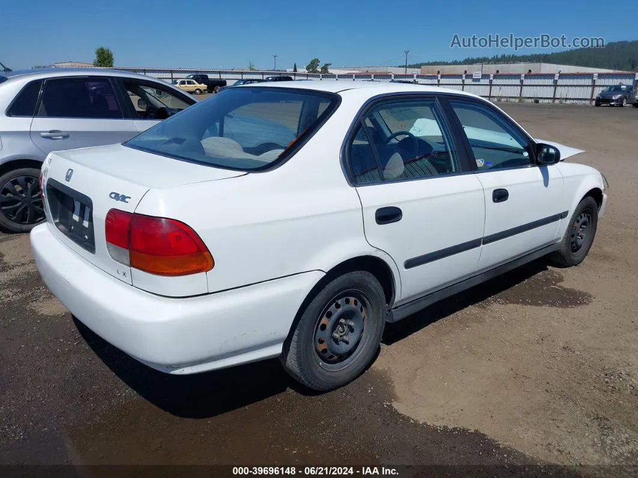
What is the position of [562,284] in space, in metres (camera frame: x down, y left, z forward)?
(0.42, -2.22, 4.69)

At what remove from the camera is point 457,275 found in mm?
3574

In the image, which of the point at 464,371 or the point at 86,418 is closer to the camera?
the point at 86,418

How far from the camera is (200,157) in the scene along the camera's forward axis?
286cm

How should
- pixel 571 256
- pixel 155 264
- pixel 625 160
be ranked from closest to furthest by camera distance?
1. pixel 155 264
2. pixel 571 256
3. pixel 625 160

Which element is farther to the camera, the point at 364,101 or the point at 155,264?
the point at 364,101

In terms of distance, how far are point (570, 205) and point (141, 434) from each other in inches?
153

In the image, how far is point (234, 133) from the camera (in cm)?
322

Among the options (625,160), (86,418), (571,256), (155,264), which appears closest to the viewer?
(155,264)

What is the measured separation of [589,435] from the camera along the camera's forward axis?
2680 mm

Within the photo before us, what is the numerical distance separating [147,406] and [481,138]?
313 cm

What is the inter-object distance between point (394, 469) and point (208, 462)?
88 cm

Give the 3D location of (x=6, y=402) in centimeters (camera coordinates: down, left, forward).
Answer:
(90, 173, 284)

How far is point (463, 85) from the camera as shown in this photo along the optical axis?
1785 inches

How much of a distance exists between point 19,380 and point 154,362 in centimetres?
131

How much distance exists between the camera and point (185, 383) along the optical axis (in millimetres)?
3068

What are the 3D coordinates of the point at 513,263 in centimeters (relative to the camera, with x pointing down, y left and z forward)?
(19, -156, 411)

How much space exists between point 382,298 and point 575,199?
8.20 feet

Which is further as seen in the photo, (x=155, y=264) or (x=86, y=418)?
(x=86, y=418)

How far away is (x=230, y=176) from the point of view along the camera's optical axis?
249 centimetres

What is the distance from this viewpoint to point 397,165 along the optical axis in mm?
3145

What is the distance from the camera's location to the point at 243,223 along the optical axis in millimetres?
2354

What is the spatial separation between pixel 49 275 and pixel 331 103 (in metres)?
1.87
